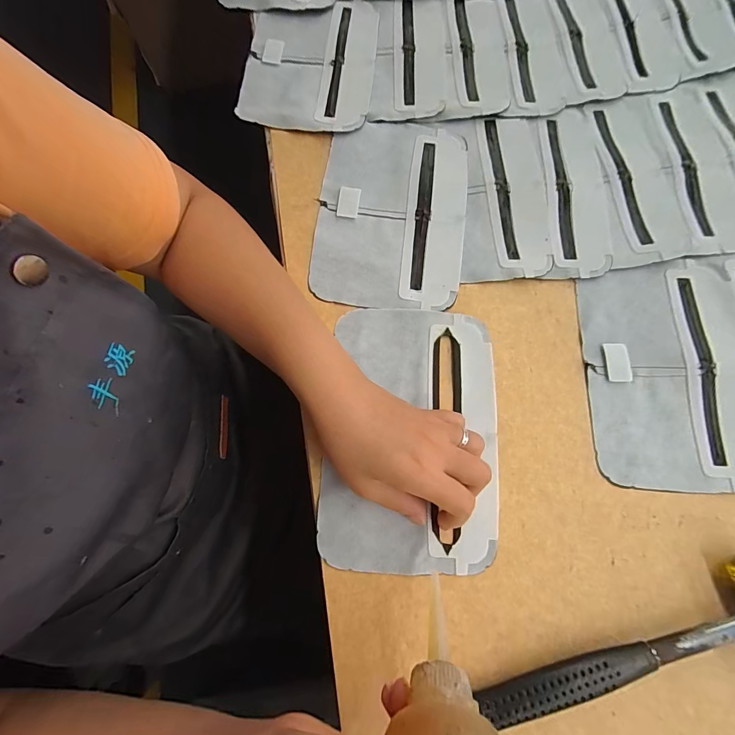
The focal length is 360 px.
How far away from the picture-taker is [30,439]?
181mm

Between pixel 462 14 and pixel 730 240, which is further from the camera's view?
pixel 462 14

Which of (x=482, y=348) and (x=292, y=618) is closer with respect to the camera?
(x=482, y=348)

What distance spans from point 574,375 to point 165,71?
143.8 cm

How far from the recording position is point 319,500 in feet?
0.871

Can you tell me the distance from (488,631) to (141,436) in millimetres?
269

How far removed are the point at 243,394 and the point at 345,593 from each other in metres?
0.271

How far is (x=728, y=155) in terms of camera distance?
1.129 feet

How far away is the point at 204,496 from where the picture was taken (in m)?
0.410

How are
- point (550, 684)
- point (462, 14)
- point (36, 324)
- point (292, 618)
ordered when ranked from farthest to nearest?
point (292, 618) → point (462, 14) → point (550, 684) → point (36, 324)

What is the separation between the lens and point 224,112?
116.8 centimetres

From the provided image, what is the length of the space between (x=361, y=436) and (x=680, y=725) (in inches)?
11.04

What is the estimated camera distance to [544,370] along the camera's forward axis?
0.976 ft

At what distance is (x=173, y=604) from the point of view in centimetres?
39.2

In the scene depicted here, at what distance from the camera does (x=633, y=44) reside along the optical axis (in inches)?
15.03

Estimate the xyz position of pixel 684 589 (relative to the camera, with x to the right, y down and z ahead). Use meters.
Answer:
(0.224, 0.157, 0.257)

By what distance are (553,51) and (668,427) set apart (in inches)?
15.50

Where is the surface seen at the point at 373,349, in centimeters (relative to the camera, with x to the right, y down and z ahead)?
(0.5, -1.5, 29.7)

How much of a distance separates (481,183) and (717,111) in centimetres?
26.2

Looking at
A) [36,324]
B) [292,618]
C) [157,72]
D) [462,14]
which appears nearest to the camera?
[36,324]

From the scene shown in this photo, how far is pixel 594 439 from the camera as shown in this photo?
0.926 ft

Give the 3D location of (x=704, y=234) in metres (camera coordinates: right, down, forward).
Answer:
(0.302, -0.119, 0.325)

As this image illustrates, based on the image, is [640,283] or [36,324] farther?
[640,283]
